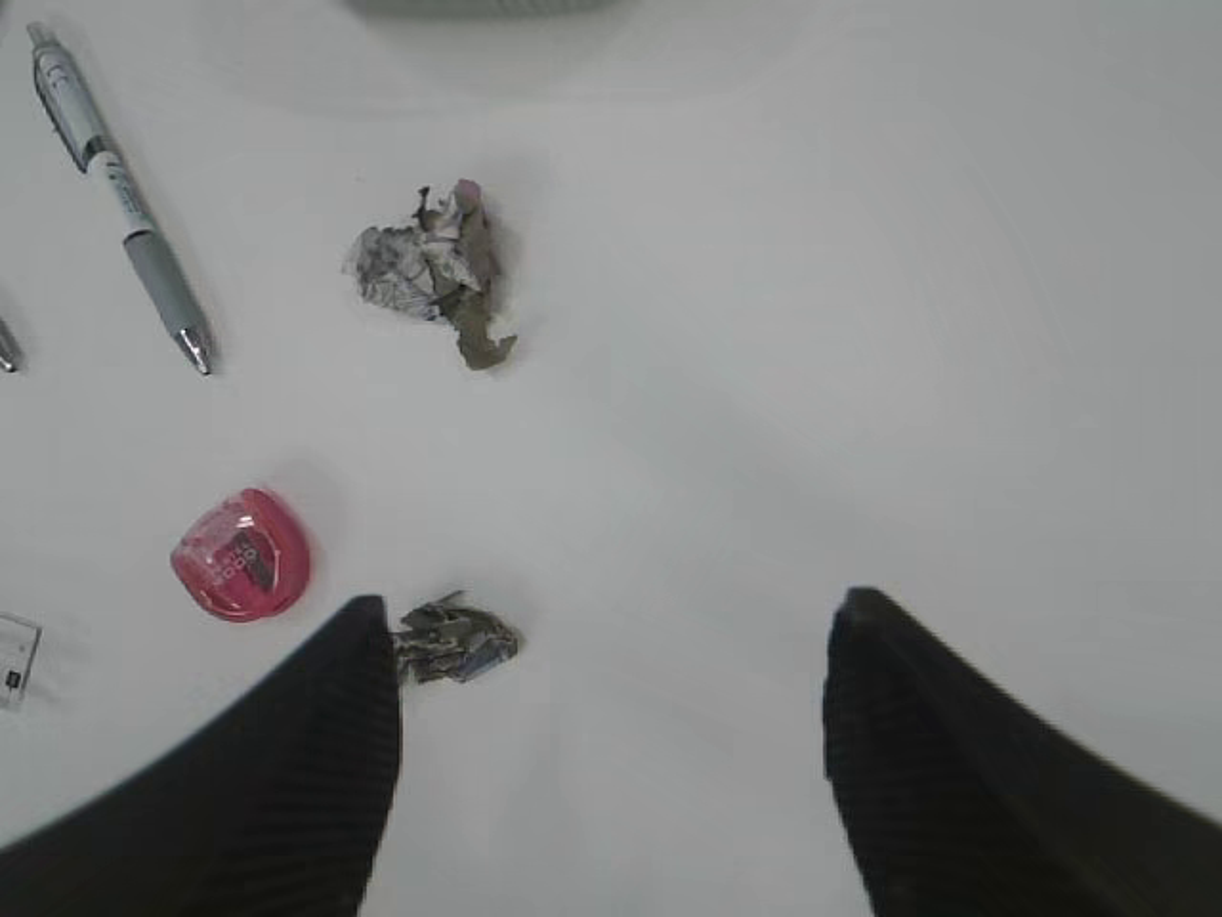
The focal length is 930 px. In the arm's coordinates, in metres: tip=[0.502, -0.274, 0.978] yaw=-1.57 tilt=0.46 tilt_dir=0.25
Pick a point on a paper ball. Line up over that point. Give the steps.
Paper ball: pixel (453, 640)
Where the gripper would land: (666, 511)
Offset right in the image ≈ -0.068 m
Offset up in the image ≈ -0.040 m
Image right, in the arm's axes = (cos(yaw), sin(yaw)) = (cos(-1.57), sin(-1.57)) = (0.001, -1.000)
Image up, in the arm's axes = (-sin(yaw), cos(yaw)) = (1.000, 0.001)
Move = offset right * image right + offset up * image up = -0.068 * (0.001, -1.000) + (-0.040) * (1.000, 0.001) = (-0.040, 0.068) m
Target = tip + move = (0.502, -0.274) + (-0.040, 0.068) = (0.462, -0.206) m
Distance to move = sqrt((-0.040)^2 + 0.068^2) = 0.079 m
Lined up before moving (within 0.02 m)? 0.079 >= 0.02, so no
